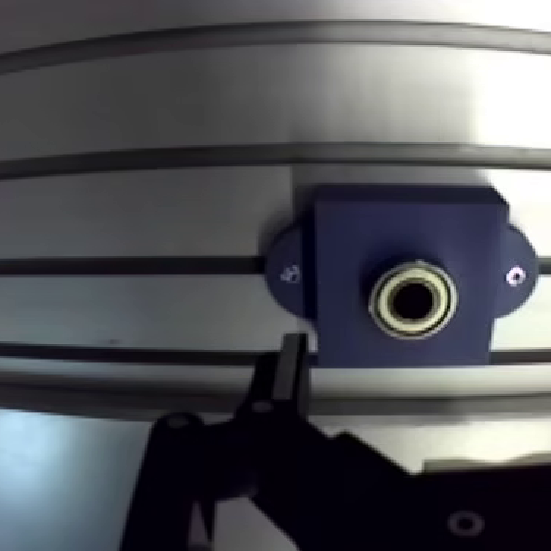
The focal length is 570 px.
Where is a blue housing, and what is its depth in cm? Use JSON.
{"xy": [359, 235], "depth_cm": 21.3}
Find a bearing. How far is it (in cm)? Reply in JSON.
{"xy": [413, 298], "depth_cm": 22.2}
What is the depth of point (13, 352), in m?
0.271
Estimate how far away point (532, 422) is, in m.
0.276
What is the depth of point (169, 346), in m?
0.265
